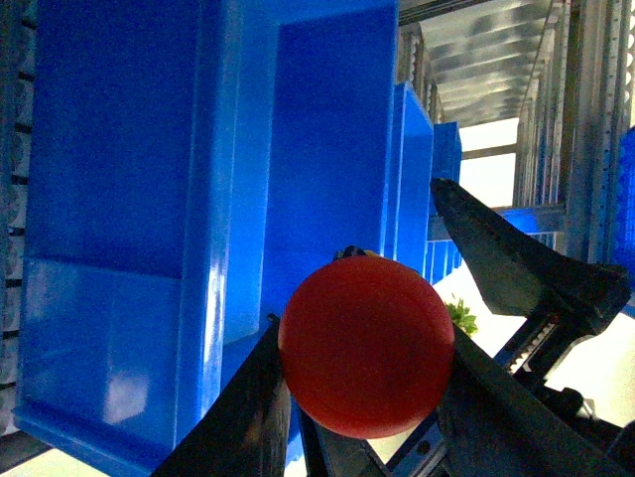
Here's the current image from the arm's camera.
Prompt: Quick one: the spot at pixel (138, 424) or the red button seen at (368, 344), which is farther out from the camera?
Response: spot at pixel (138, 424)

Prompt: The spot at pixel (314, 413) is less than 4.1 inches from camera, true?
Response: Yes.

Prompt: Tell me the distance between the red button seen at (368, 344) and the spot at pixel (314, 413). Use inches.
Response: 0.7

